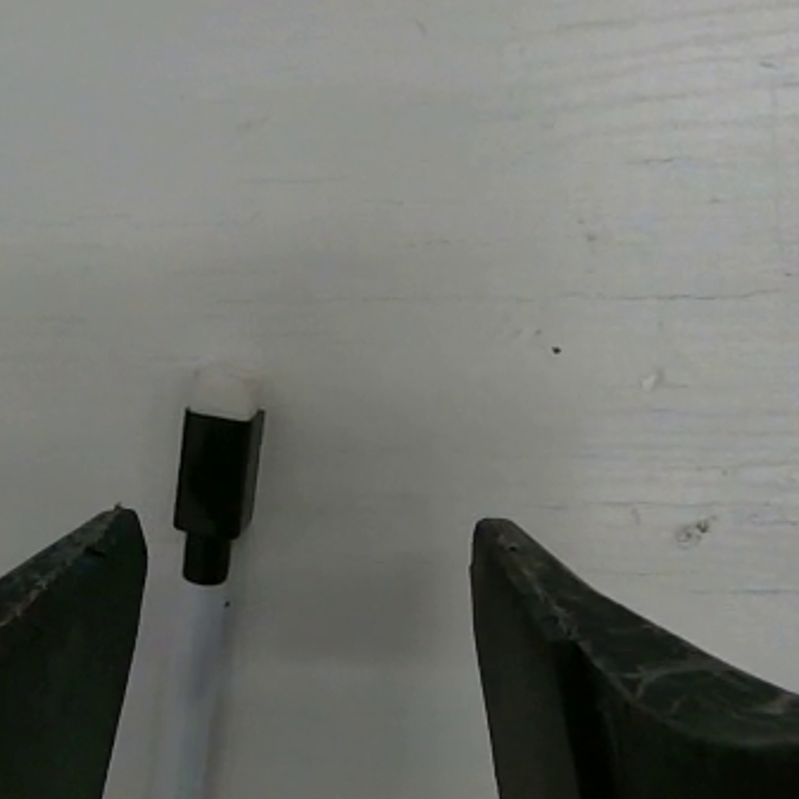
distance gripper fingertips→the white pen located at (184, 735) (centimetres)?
~6.4cm.
